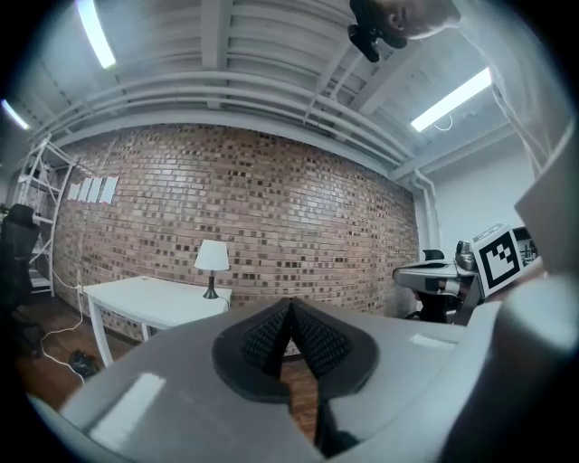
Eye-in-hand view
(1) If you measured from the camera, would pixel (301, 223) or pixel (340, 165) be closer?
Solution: pixel (301, 223)
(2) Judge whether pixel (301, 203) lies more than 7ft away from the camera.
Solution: no
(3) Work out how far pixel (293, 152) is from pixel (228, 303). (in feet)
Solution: 5.2ft
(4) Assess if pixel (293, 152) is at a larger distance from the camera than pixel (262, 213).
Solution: yes
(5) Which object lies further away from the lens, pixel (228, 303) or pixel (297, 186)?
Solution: pixel (297, 186)
